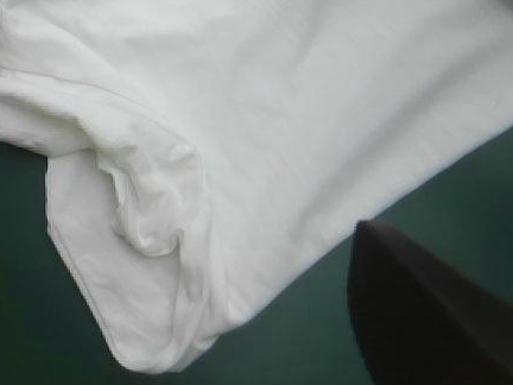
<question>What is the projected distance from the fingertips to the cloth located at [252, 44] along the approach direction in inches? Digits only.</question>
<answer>11.4</answer>
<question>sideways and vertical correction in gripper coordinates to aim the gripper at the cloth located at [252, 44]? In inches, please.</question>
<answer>right by 2.2 / down by 1.2</answer>
